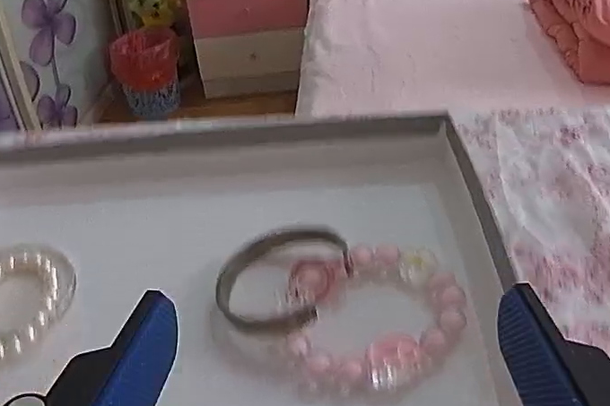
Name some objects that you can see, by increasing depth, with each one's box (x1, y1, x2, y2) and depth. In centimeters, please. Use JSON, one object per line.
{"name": "pink bead bracelet", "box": [283, 245, 468, 394], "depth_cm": 20.7}
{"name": "silver ring", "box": [214, 227, 349, 334], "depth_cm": 26.9}
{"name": "red trash can", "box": [109, 27, 179, 119], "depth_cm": 185.4}

